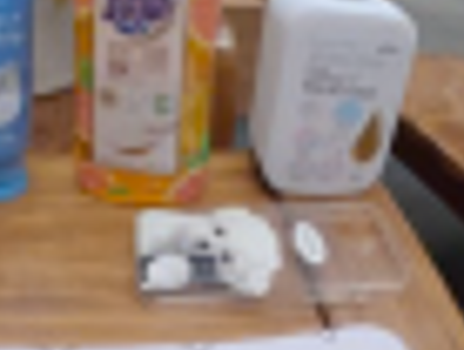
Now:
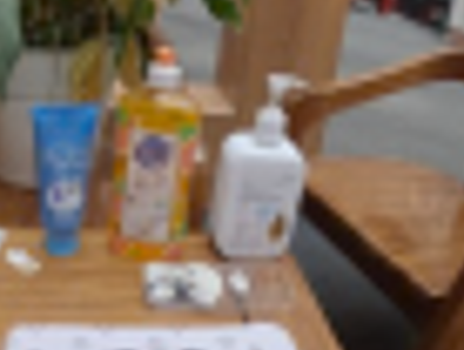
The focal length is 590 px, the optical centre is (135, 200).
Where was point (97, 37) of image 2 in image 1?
out of view
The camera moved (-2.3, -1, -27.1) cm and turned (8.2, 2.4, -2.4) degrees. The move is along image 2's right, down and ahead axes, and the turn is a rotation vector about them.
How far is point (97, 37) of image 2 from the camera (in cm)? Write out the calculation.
Match in image 1: out of view, so can't triangulate
Depth by eye: about 95.9 cm
